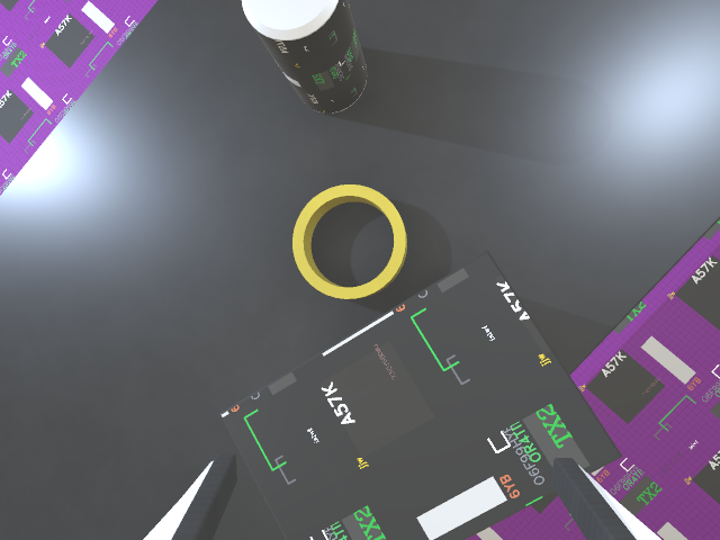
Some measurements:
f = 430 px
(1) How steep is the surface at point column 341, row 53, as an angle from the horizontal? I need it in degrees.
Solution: 90
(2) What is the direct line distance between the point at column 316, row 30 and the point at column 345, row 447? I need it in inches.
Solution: 10
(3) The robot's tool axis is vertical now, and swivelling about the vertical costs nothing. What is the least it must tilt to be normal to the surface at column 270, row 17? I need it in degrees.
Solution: 0
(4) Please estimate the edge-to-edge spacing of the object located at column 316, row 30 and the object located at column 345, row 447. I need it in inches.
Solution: 7
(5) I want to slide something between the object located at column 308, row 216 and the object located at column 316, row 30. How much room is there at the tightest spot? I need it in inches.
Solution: 3
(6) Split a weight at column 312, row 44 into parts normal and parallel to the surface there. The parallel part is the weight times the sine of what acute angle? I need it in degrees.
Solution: 90
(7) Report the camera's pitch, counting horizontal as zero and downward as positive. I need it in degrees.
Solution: 80
